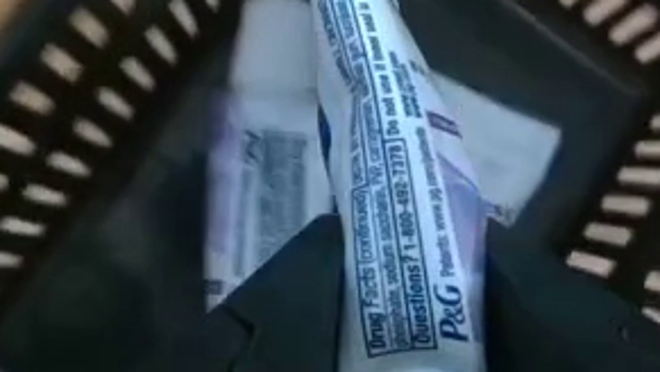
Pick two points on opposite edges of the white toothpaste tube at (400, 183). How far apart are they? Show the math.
Real span: about 1.9 cm
Opposite edges: (335, 188), (478, 178)
Span in pixels = sqrt((478 - 335)^2 + (188 - 178)^2) = 143 px
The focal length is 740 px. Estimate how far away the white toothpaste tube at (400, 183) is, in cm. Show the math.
Depth = focal length * real span / span in pixels = 740 * 1.9 / 143 = 9.8 cm
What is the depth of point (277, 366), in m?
0.063
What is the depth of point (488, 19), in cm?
16.3
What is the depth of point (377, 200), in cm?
9.4
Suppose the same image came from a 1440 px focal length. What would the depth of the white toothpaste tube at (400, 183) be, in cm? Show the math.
Depth = focal length * real span / span in pixels = 1440 * 1.9 / 143 = 19.1 cm
